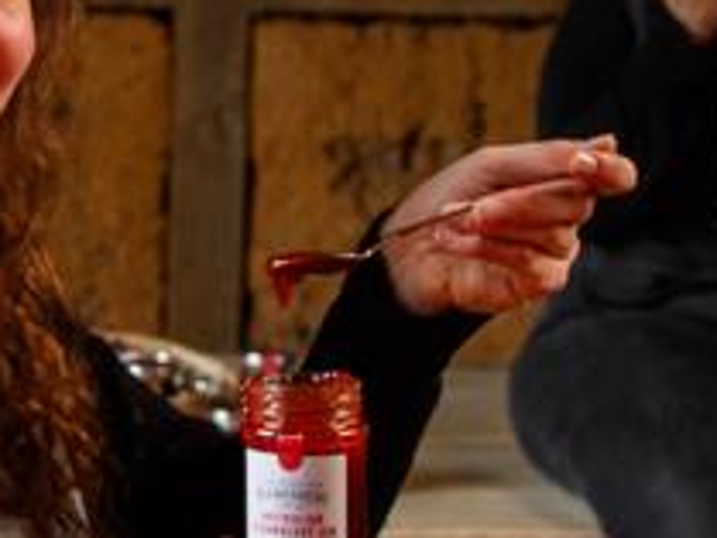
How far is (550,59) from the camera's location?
9.29 ft

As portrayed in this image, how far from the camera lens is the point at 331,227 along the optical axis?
4834 mm

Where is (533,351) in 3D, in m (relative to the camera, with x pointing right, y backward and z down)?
(0.24, -2.76, 0.11)

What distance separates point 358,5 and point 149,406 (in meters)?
3.05

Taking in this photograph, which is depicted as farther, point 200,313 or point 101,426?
point 200,313

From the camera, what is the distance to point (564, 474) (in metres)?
2.60

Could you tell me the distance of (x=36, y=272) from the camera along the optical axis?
167 cm

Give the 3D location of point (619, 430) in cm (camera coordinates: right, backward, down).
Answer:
(31, -249, 20)

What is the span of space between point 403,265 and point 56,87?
36 cm

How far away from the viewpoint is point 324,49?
15.6 ft

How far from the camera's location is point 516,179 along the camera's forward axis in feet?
4.90

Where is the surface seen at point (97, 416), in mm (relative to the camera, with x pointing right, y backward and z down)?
(-216, -1679, 122)

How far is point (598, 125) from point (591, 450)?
472mm

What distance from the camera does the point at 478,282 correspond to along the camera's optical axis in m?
1.55

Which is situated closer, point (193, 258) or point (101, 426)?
point (101, 426)

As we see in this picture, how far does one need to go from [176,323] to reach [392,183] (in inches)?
23.9

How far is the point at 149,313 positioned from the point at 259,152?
468 millimetres

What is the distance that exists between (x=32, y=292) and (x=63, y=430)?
0.13 meters

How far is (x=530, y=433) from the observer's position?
8.79ft

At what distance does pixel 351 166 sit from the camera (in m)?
4.79
